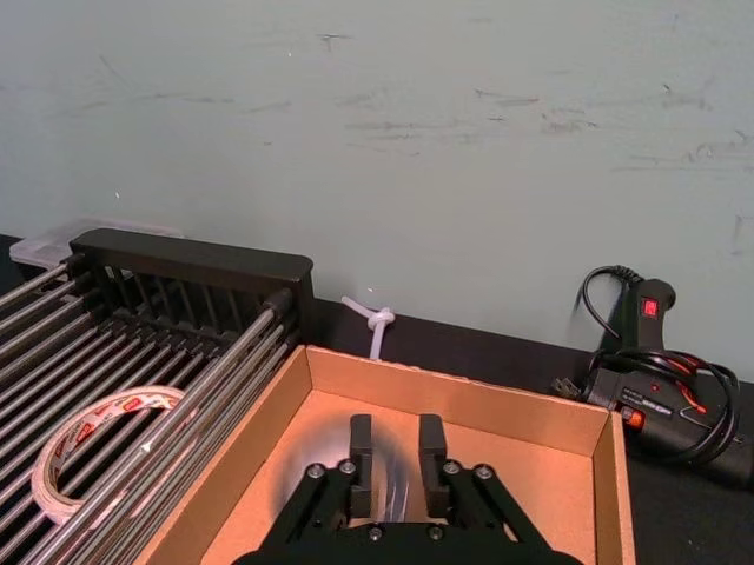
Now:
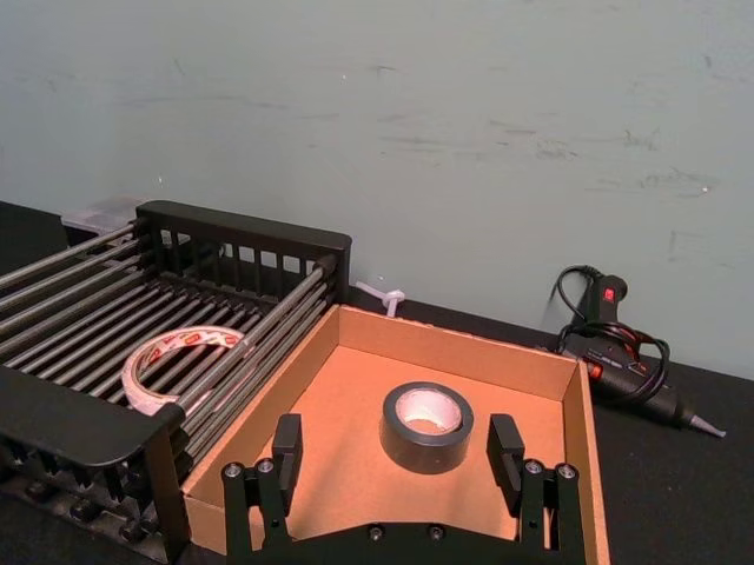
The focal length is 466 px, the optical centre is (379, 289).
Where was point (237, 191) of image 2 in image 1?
[197, 202]
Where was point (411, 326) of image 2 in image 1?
[393, 370]
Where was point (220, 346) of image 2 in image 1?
[166, 409]
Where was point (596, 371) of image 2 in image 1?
[636, 419]
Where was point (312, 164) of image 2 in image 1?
[272, 165]
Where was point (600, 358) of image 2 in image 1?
[640, 402]
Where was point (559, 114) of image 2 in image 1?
[568, 73]
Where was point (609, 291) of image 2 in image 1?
[651, 303]
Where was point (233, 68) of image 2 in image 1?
[164, 59]
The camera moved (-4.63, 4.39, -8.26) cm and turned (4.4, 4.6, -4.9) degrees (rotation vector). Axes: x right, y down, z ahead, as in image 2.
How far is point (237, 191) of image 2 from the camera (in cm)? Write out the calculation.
Same point in image 1: (197, 202)
Lens distortion: small
Without the rotation = (197, 202) rotated by (-4.4, -4.6, 4.9) degrees = (162, 219)
Shift in x = 162 − 237 = -75 px
Pixels from centre = 162 − 379 = -217 px
Depth = (focal length × move right − pixels from centre × move ahead) / shift = (466 × (-4.63) − (-217) × (-8.26)) / (-75) = (-2157.58 − 1792.42) / (-75) = -3950 / (-75) = 52.7 cm
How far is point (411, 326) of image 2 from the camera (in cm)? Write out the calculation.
Same point in image 1: (393, 370)
Lens distortion: small
Without the rotation = (393, 370) rotated by (-4.4, -4.6, 4.9) degrees = (347, 407)
Shift in y = 407 − 326 = 81 px
Pixels from centre = 407 − 289 = 118 px
Depth = (focal length × move down − pixels from centre × move ahead) / shift = (466 × 4.39 − 118 × (-8.26)) / 81 = (2045.74 − (-974.68)) / 81 = 3020.42 / 81 = 37.3 cm
